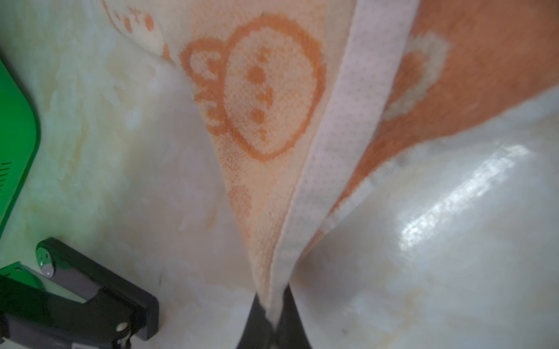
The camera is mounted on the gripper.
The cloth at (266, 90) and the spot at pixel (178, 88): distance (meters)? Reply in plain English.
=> Best guess: 0.069 m.
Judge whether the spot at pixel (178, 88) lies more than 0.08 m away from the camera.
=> yes
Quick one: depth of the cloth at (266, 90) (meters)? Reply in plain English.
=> Roughly 0.079 m.
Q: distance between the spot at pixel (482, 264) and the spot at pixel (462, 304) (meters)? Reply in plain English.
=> About 0.019 m, straight-line.
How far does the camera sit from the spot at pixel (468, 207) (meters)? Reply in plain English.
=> Close to 0.078 m.
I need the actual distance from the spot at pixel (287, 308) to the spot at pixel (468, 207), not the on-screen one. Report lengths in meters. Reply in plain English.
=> About 0.080 m apart.
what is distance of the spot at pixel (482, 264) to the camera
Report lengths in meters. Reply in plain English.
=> Approximately 0.079 m.
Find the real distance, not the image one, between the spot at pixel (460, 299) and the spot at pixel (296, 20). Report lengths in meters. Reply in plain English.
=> Close to 0.123 m.
